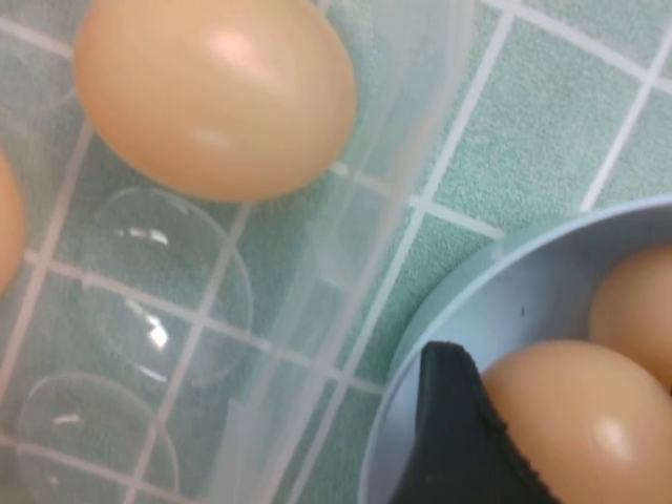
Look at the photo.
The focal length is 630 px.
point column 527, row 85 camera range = 144 mm.
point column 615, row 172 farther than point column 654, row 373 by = 35 mm.
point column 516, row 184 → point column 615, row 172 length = 23 mm.
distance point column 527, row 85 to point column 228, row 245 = 76 mm.
